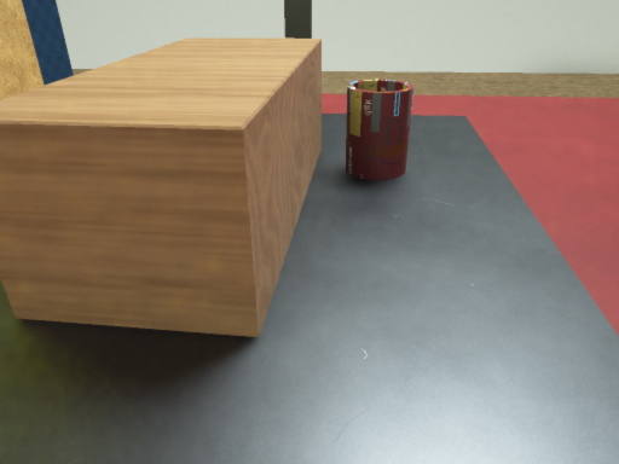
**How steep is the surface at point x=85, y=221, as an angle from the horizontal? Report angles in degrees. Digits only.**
90

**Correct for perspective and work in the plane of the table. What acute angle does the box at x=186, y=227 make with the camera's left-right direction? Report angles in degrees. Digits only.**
83

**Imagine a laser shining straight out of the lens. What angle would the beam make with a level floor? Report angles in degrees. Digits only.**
28

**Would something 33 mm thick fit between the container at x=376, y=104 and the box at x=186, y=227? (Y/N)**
N

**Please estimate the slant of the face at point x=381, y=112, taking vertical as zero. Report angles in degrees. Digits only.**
0

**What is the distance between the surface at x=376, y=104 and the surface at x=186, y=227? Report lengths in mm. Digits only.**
167

